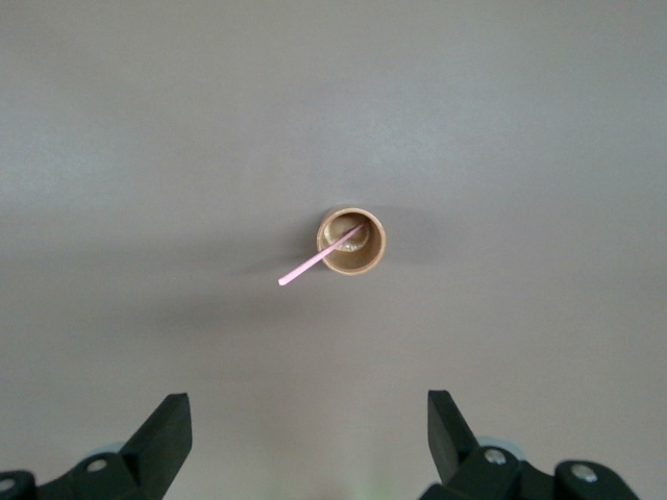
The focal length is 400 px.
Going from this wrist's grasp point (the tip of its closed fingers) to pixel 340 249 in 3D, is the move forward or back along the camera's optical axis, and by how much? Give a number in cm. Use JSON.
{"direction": "forward", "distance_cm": 41.3}

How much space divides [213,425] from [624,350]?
665mm

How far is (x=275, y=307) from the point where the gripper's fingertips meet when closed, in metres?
0.46

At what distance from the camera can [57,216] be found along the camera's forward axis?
0.59 meters

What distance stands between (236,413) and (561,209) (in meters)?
0.59

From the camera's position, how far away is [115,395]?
0.64 m

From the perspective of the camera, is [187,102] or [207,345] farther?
[207,345]

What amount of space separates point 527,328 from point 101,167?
0.68 metres

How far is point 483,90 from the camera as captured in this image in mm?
559

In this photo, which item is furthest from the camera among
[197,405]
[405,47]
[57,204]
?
[197,405]

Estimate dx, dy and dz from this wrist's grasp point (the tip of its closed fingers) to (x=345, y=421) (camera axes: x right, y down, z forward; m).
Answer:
(0.026, 0.214, 0.485)

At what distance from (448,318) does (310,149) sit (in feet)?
1.07

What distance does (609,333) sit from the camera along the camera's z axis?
24.46 inches

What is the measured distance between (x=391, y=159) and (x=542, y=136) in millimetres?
217

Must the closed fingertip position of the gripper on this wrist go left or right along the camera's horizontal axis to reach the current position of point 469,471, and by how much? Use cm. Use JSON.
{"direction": "right", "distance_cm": 4.4}

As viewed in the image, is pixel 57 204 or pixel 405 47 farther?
pixel 57 204

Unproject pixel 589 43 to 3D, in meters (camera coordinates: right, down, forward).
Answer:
(0.347, -0.286, 0.548)

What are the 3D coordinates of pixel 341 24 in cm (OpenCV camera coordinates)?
(0.7, -30.9, 54.5)

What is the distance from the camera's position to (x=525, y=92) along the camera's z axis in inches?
22.01

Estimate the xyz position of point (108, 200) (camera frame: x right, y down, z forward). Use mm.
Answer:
(-333, -75, 588)

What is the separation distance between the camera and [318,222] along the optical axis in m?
0.59

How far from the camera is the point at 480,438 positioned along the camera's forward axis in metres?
0.65

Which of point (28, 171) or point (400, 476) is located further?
point (400, 476)

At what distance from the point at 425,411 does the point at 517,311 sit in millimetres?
215

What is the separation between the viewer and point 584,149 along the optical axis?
1.878ft

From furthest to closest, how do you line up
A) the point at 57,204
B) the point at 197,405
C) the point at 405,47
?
the point at 197,405 > the point at 57,204 > the point at 405,47

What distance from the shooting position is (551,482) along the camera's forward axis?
0.325ft
